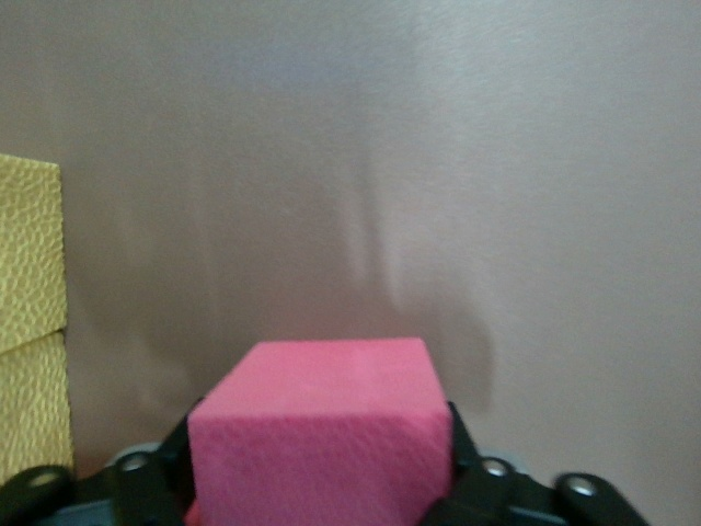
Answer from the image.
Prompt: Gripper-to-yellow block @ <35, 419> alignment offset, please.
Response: Left by 98 mm; up by 12 mm.

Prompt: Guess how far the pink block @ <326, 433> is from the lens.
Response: 101 mm.

